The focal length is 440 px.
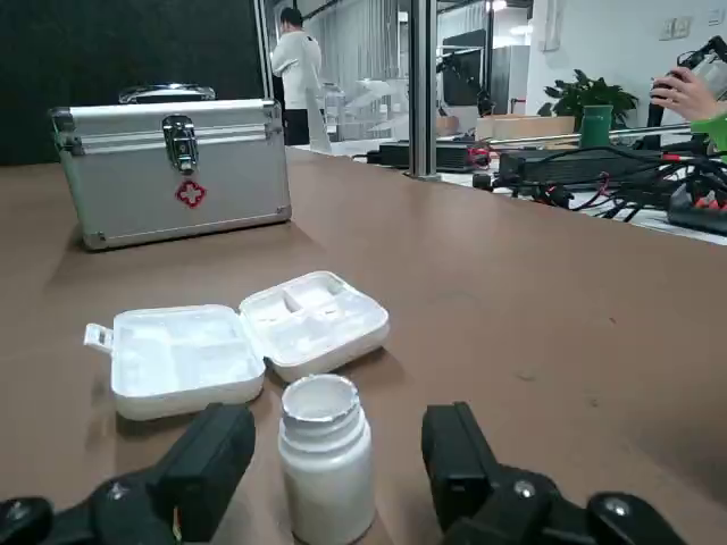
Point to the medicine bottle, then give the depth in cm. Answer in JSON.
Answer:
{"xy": [326, 425], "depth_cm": 13.9}

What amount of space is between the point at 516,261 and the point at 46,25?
5.787 feet

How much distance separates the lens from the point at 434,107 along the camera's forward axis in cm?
83.2

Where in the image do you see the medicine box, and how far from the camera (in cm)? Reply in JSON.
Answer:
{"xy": [244, 342], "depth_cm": 26.9}

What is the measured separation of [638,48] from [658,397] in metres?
4.051

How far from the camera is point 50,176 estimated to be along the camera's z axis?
48.09 inches

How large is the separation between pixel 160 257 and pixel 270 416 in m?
0.331

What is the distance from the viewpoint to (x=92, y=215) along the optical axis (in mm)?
491

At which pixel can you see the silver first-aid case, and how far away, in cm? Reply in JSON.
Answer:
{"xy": [170, 170], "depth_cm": 51.0}

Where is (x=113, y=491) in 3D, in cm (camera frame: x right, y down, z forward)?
(-5.7, 4.8, 9.8)

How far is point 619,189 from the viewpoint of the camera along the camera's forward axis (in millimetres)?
661

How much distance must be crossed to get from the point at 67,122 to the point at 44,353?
282 millimetres

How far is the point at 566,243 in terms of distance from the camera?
0.462 meters

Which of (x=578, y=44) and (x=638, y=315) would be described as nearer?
(x=638, y=315)

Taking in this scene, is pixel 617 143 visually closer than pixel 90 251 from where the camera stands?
No

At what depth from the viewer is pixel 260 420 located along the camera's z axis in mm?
221

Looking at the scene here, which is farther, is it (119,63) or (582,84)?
(582,84)

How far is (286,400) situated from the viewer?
0.150 m

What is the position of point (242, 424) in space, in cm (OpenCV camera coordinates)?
(-3.8, 4.5, 13.5)

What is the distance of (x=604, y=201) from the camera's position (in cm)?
63.5
